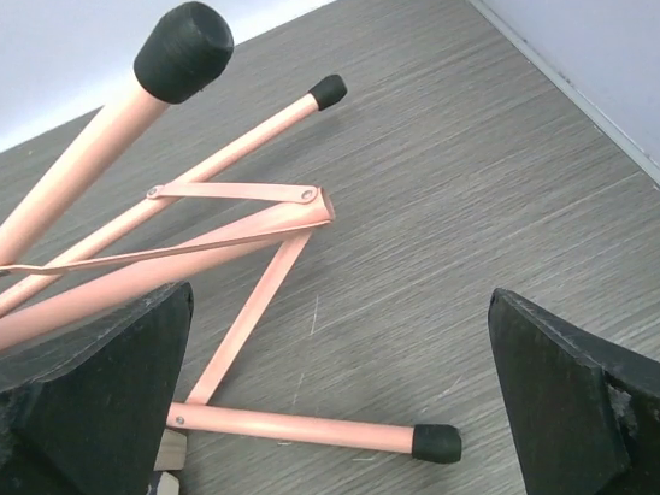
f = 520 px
The camera sees the pink stand legs located at (231, 241) at a depth of 25.4cm.
Between the spot at (128, 48) and the spot at (387, 208), the greater distance from the camera belongs to the spot at (128, 48).
Of the spot at (159, 122) and the spot at (10, 458), the one farther from the camera is the spot at (159, 122).
The spot at (287, 393) lies at roughly 31.9cm from the camera.
The z-distance from the camera to the spot at (402, 129) is 40.8cm.
Relative to the camera, the spot at (563, 417) sits at a depth of 9.9cm.
Straight-line distance, the pink stand legs located at (231, 241) to the spot at (128, 48): 36.4cm.
